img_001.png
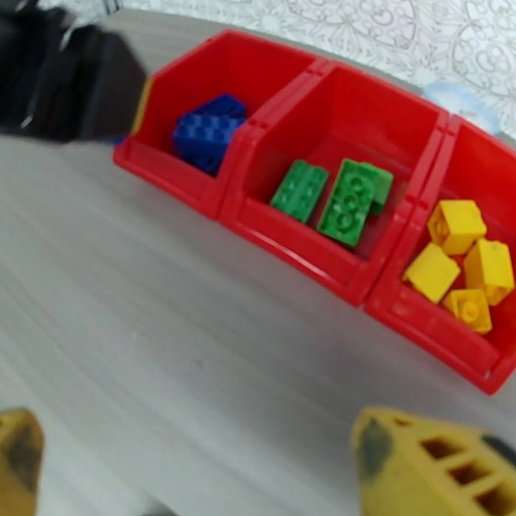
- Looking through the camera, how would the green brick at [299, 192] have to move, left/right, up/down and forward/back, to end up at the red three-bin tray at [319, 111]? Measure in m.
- Right: 0.026 metres, up: 0.075 metres, forward: 0.016 metres
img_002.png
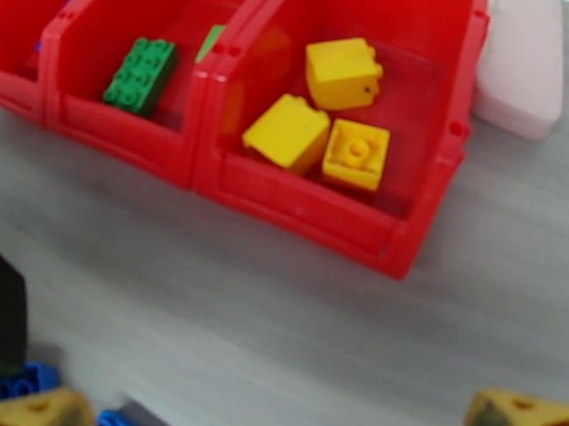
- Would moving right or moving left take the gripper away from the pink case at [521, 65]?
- Left
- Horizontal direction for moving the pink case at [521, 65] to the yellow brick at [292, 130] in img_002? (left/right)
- Left
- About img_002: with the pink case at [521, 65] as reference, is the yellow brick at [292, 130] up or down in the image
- Down
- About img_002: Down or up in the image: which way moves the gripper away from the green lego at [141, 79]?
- Down
